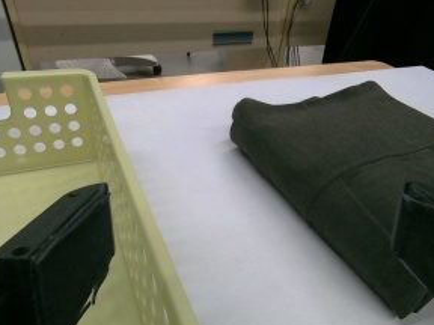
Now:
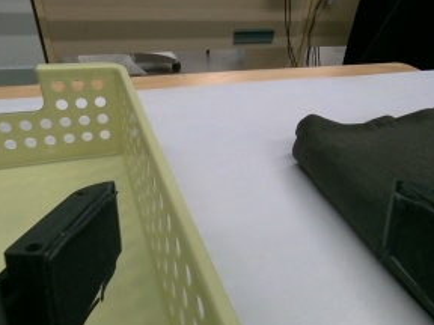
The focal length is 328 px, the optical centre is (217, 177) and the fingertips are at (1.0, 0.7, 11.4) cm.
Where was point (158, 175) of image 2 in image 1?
[125, 182]
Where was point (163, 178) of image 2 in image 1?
[129, 185]
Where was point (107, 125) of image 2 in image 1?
[79, 132]
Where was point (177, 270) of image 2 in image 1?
[145, 279]
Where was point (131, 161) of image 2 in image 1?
[103, 168]
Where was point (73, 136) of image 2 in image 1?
[43, 144]
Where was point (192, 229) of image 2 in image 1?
[156, 237]
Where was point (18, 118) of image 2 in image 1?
out of view
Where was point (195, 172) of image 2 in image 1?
[170, 176]
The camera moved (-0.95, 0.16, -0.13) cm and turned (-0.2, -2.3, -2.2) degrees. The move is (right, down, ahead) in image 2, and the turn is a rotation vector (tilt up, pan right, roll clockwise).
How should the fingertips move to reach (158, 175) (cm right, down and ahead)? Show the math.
Match in image 1: (125, 182)
Lens distortion: small
Without the rotation = (125, 182) rotated by (0.2, 2.3, 2.2) degrees = (139, 178)
Parallax in x = 139 - 158 = -19 px
Pixels from centre = 139 - 217 = -78 px
Depth = (focal length · move right - pixels from centre · move ahead) / parallax = (328 · (-0.95) - (-78) · (-0.13)) / (-19) = (-311.6 - 10.14) / (-19) = -321.74 / (-19) = 16.9 cm
Right of the camera = (x - centre x) · depth / focal length = (158 - 217) · 16.9 / 328 = -3.0 cm
Down from the camera = (y - centre y) · depth / focal length = (175 - 177) · 16.9 / 328 = -0.1 cm
From the fingertips = (right, down, depth) - fingertips = (-3.0, -0.1, 16.9) - (1.0, 0.7, 11.4) = (-4.0, -0.8, 5.5) cm
Between the fingers? no
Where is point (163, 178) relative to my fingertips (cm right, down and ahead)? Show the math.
Match in image 1: (129, 185)
Lens distortion: small
Without the rotation = (129, 185) rotated by (0.2, 2.3, 2.2) degrees = (143, 181)
Parallax in x = 143 - 163 = -20 px
Pixels from centre = 143 - 217 = -74 px
Depth = (focal length · move right - pixels from centre · move ahead) / parallax = (328 · (-0.95) - (-74) · (-0.13)) / (-20) = (-311.6 - 9.62) / (-20) = -321.22 / (-20) = 16.1 cm
Right of the camera = (x - centre x) · depth / focal length = (163 - 217) · 16.1 / 328 = -2.7 cm
Down from the camera = (y - centre y) · depth / focal length = (178 - 177) · 16.1 / 328 = 0.0 cm
From the fingertips = (right, down, depth) - fingertips = (-2.7, 0.0, 16.1) - (1.0, 0.7, 11.4) = (-3.7, -0.7, 4.7) cm
Between the fingers? no
